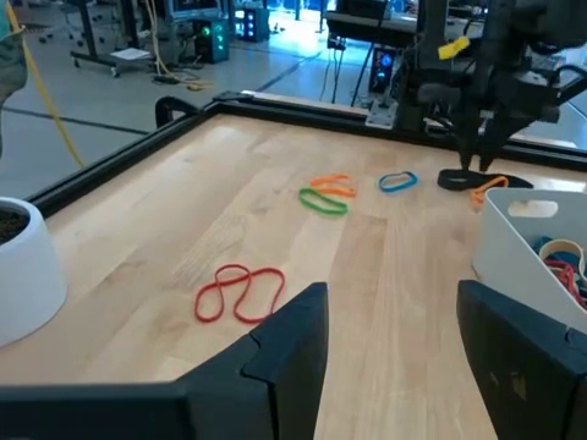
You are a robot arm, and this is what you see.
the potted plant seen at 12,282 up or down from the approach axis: down
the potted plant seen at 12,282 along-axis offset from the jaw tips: 5.3 in
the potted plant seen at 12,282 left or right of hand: left
